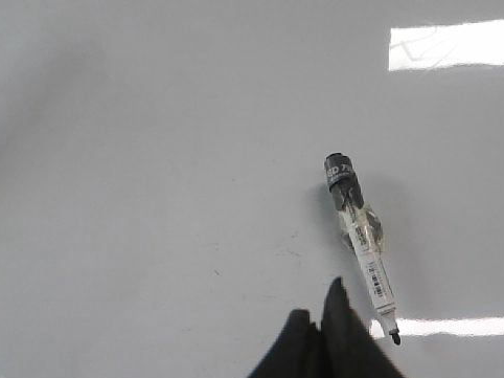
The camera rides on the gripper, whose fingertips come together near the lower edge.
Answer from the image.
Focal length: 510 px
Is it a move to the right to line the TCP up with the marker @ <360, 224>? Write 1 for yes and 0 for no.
1
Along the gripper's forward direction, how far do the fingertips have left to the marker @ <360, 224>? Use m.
0.230 metres.
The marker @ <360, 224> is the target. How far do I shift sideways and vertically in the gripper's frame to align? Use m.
Right: 0.028 metres; down: 0.047 metres.
